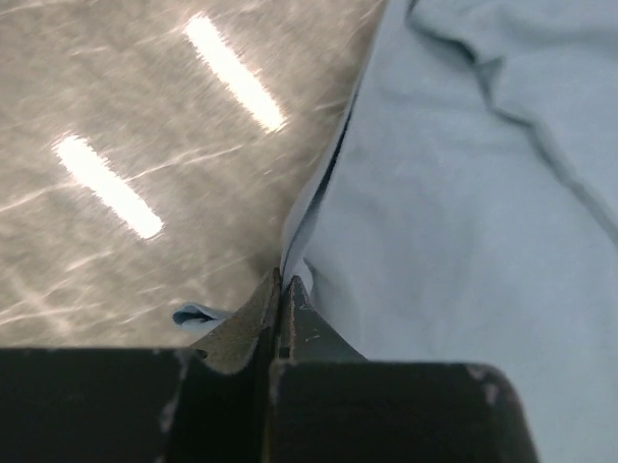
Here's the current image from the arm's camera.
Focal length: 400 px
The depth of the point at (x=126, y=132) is 0.221 m.
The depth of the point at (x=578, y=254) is 0.301 m.
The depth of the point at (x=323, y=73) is 0.237 m.
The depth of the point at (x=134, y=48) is 0.214 m.
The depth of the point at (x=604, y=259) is 0.307 m.
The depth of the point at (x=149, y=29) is 0.213 m.
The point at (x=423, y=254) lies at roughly 0.274 m from the camera.
